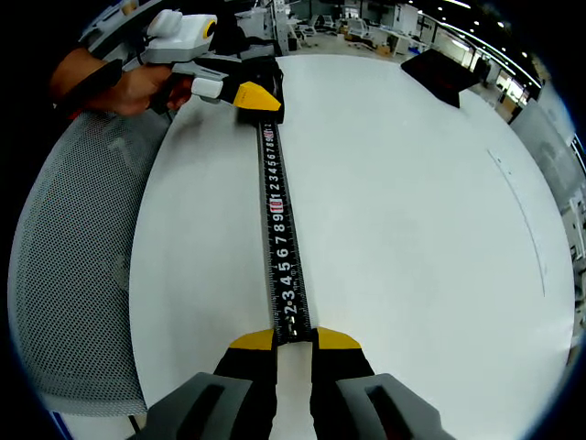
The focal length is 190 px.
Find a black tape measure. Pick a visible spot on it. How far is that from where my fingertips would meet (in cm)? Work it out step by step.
Where the fingertips would meet: pixel (301, 322), depth ~ 12.5 cm
Black tape measure: pixel (291, 323), depth ~ 10.5 cm
Forward = object depth - fingertip depth = 10.5 - 12.5 = -2.0 cm
Right of the fingertips ~ -0.6 cm
Down from the fingertips ~ -0.9 cm
Straight-line distance = sqrt(forward**2 + right**2 + down**2) = sqrt((-2.0)**2 + (-0.6)**2 + (-0.9)**2) = 2.3 cm
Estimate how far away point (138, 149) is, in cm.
20.5
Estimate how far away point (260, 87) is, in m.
0.162
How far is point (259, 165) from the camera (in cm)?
17.9
